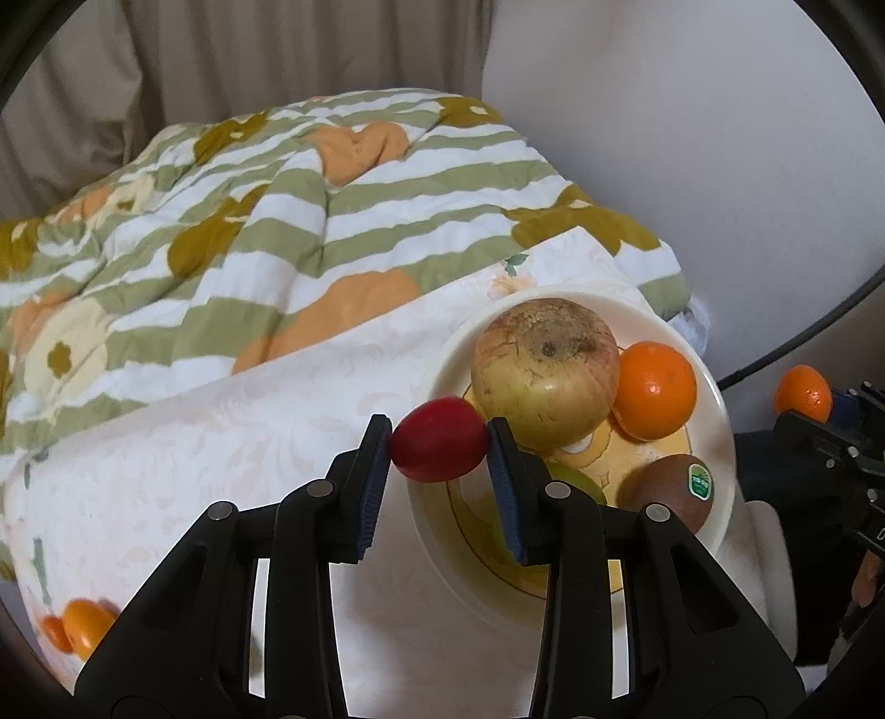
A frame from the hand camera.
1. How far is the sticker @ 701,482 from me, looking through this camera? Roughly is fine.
~123 mm
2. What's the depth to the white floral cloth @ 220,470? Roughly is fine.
~154 mm
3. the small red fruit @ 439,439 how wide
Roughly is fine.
~33 mm
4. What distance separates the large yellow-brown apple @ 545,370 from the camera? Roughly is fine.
~130 mm
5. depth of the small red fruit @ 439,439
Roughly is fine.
~106 mm
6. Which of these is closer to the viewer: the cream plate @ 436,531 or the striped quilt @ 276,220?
the cream plate
